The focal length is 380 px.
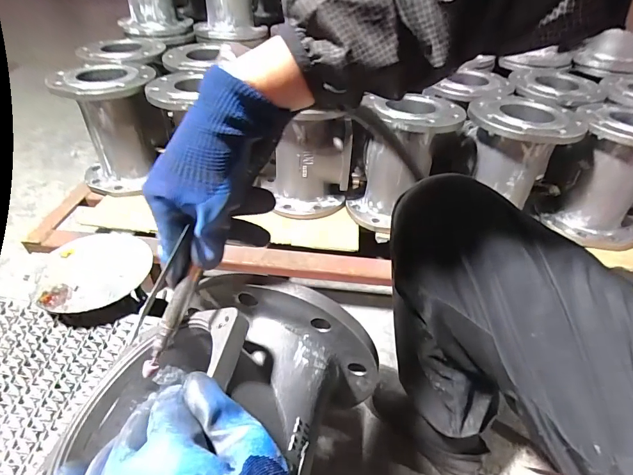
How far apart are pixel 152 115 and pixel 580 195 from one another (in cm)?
102.1

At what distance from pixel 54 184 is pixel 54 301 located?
79.0cm

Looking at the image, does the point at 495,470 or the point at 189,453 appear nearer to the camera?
the point at 189,453

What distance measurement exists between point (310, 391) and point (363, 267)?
45.0cm

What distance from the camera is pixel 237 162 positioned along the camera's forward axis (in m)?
0.27

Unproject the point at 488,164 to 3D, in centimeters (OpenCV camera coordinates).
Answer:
(35.8, -15.2, 78.4)

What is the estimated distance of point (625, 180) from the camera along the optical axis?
75.6 centimetres

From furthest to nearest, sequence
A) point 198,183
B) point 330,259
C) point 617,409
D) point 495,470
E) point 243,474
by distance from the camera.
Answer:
point 330,259, point 495,470, point 617,409, point 198,183, point 243,474

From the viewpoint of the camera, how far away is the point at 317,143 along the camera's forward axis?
2.579ft

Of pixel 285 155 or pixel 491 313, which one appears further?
pixel 285 155

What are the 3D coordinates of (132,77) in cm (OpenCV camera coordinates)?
(-39.6, -34.6, 81.1)

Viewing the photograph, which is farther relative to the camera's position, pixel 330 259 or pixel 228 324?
pixel 330 259

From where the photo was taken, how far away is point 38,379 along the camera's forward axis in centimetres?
48.0

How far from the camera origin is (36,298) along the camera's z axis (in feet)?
1.74

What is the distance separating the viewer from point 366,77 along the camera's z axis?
0.802ft

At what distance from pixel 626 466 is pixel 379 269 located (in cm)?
48.7

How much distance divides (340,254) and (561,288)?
0.47 m

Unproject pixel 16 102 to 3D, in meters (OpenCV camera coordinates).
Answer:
(-1.158, -0.522, 1.451)

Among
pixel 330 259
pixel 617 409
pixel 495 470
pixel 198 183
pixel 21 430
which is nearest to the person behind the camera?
pixel 198 183

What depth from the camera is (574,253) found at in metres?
0.36

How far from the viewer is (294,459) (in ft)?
0.93

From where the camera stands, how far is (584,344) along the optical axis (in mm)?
332

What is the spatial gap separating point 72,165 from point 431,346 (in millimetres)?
1264
